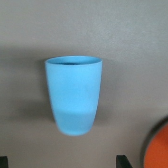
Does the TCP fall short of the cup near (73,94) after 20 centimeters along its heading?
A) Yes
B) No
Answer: B) No
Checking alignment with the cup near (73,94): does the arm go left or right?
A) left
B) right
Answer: B) right
